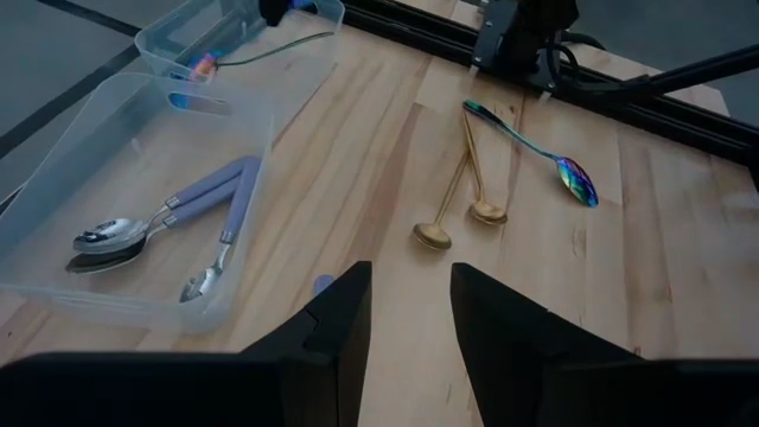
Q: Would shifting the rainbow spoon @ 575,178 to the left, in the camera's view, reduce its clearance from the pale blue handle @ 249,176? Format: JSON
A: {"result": "yes"}
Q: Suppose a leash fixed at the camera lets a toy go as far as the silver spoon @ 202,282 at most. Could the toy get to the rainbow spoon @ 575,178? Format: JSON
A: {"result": "no"}
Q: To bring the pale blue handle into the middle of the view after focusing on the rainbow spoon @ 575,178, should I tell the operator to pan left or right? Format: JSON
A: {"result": "left"}
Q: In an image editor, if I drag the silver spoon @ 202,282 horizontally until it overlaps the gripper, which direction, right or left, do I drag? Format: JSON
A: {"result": "right"}
